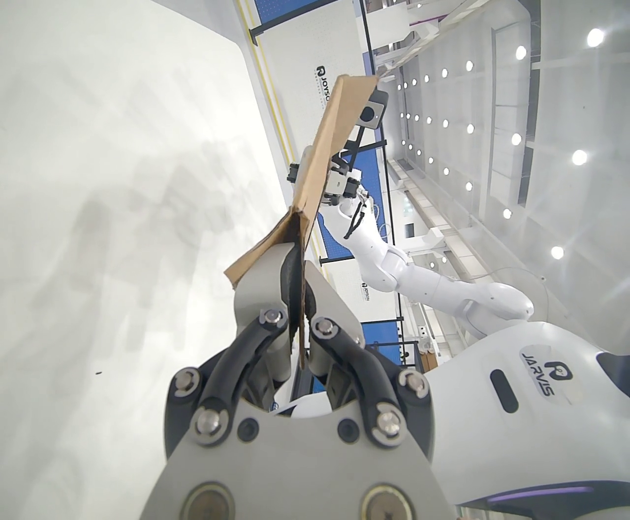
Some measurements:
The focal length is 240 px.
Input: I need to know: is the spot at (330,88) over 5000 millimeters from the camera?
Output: no
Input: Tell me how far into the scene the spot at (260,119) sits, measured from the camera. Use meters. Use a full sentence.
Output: From the lens, the spot at (260,119) is about 0.608 meters away.
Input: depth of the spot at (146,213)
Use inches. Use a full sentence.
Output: The estimated depth of the spot at (146,213) from the camera is 9.6 inches.
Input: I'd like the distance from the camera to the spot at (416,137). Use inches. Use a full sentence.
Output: The camera is separated from the spot at (416,137) by 245.1 inches.
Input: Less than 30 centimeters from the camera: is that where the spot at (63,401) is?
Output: yes
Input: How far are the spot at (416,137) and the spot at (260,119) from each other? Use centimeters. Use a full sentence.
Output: The distance from the spot at (416,137) to the spot at (260,119) is 715.9 centimeters.
